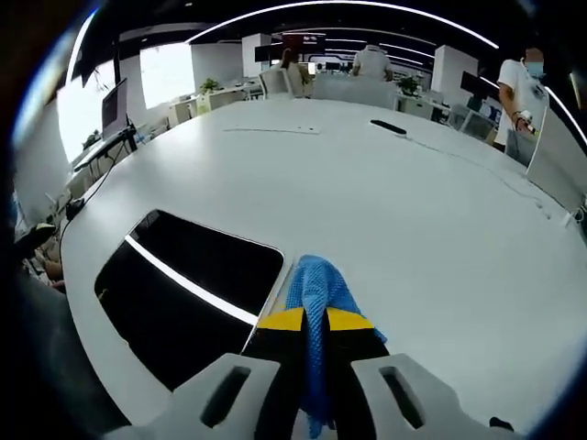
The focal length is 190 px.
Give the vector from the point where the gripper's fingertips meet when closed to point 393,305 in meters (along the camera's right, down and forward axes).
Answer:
(0.063, 0.013, 0.008)

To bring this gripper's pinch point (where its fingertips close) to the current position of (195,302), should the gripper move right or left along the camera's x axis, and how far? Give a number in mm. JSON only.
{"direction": "left", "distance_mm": 101}

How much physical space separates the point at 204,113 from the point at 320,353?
4.428m

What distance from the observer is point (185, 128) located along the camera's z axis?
616mm

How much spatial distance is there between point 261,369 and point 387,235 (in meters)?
0.178

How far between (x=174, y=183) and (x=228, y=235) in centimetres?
19.6

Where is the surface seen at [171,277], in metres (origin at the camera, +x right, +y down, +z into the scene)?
(-0.128, 0.053, 0.150)

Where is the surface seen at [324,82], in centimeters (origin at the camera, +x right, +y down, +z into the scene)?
(12.1, -81.0, 89.9)

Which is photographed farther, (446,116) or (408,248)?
(446,116)

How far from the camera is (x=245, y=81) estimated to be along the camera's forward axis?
382.7cm

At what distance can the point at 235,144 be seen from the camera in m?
0.397

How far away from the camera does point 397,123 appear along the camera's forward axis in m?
0.564

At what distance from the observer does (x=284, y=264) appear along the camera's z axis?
16.5cm

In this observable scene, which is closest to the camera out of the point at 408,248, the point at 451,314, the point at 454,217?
the point at 451,314

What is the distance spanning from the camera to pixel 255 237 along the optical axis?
191 mm

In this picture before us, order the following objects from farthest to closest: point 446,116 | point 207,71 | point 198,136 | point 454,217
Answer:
1. point 207,71
2. point 446,116
3. point 198,136
4. point 454,217

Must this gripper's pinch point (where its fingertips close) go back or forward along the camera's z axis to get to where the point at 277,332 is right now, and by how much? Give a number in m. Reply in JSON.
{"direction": "back", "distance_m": 0.047}

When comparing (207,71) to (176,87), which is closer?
(176,87)

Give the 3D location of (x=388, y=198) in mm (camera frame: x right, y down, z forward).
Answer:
(113, -31, 238)

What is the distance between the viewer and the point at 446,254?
6.60 inches

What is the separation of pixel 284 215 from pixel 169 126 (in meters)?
5.238

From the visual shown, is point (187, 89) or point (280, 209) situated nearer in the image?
point (280, 209)

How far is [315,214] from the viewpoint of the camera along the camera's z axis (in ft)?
0.706

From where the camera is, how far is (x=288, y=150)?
0.350 m

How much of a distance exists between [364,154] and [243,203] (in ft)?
0.794

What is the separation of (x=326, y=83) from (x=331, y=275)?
1.145 metres

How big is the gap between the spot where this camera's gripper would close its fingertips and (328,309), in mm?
25
